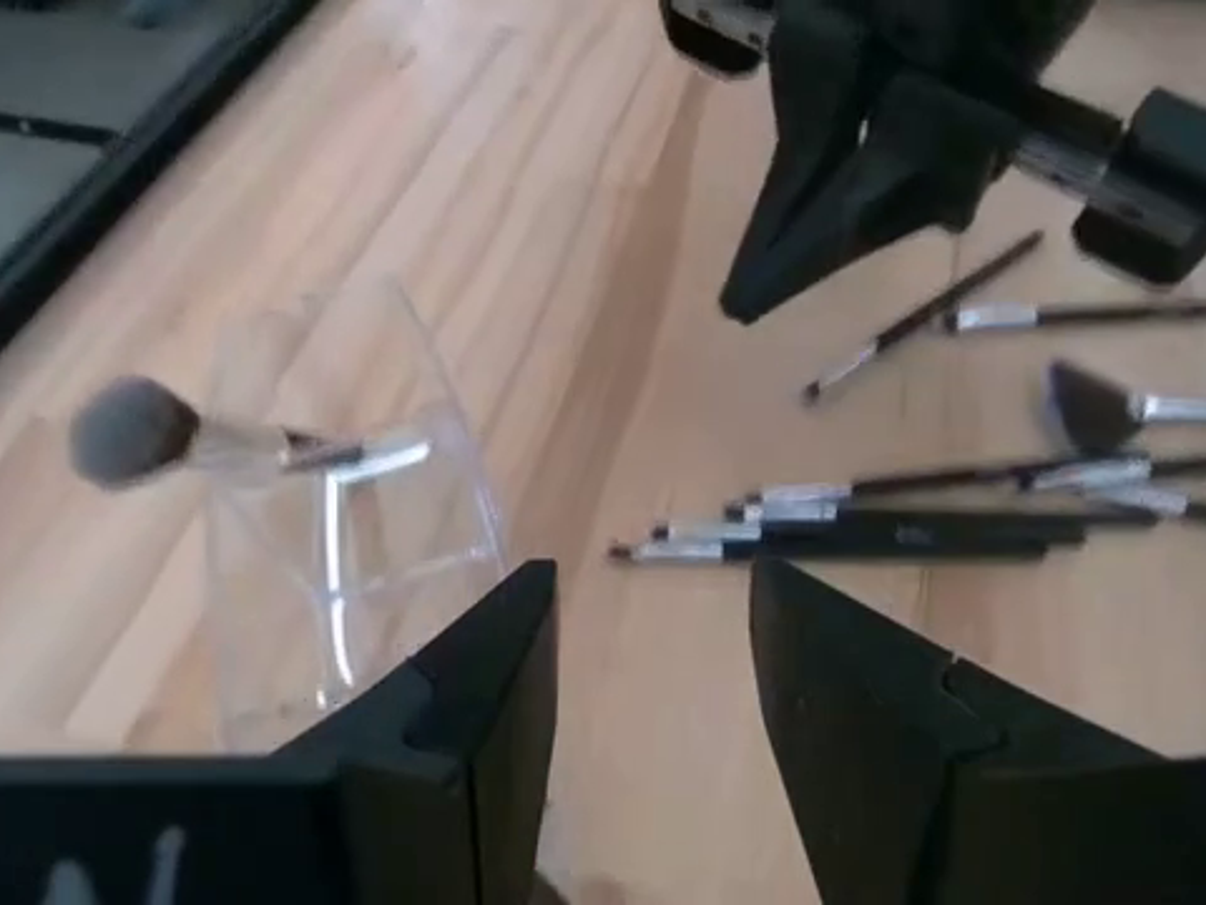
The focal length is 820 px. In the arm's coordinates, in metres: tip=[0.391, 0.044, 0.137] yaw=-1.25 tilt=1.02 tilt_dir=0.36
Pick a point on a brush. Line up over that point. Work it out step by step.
Brush: pixel (1106, 413)
Spot straight below the gripper: (659, 858)
Gap right in the image ≈ 0.169 m
Gap up in the image ≈ 0.141 m
Image right, in the arm's axes = (cos(yaw), sin(yaw)) = (cos(-1.25), sin(-1.25)) = (0.315, -0.949)
Image up, in the arm's axes = (-sin(yaw), cos(yaw)) = (0.949, 0.315)
Move = gap right × image right + gap up × image up = 0.169 × (0.315, -0.949) + 0.141 × (0.949, 0.315) = (0.187, -0.116) m
Target = tip + move = (0.391, 0.044) + (0.187, -0.116) = (0.578, -0.072) m
Distance to move = √(0.187² + (-0.116)²) = 0.220 m
Lined up to begin with (within 0.02 m)? 0.220 ≥ 0.02, so no
